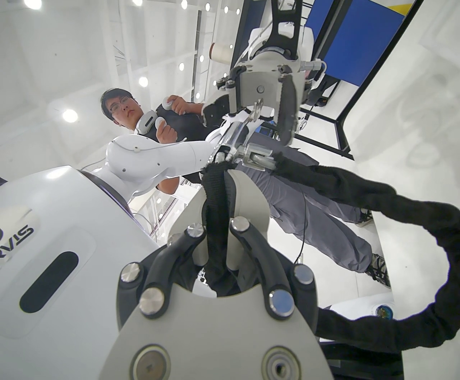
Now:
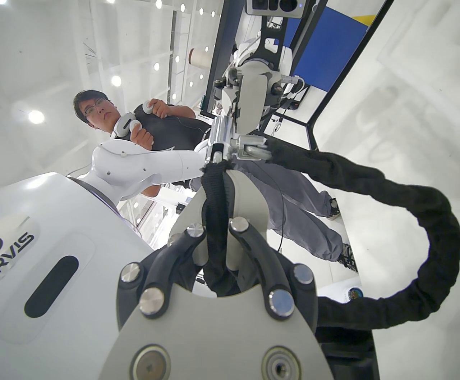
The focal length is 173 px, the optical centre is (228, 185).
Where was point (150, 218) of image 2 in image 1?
[171, 214]
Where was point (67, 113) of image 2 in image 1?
[97, 112]
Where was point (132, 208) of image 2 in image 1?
[155, 204]
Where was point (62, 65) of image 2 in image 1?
[94, 67]
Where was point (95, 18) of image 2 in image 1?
[124, 20]
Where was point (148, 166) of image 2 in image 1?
[162, 160]
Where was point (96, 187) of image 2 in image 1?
[108, 182]
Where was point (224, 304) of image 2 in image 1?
on the gripper
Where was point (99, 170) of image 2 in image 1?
[112, 166]
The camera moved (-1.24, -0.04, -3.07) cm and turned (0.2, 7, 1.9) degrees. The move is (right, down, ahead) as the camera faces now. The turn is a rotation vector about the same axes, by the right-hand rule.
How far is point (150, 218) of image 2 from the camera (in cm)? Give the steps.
In image 1: (171, 214)
Lens distortion: small
Without the rotation = (171, 214) rotated by (-0.2, -7, -1.9) degrees = (147, 218)
Disparity in x = 147 - 150 = -3 px, too small to triangulate
Depth ≈ 461.9 cm
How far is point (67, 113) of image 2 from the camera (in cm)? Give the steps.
In image 1: (97, 112)
Lens distortion: too large to triangulate
Depth ≈ 233.1 cm
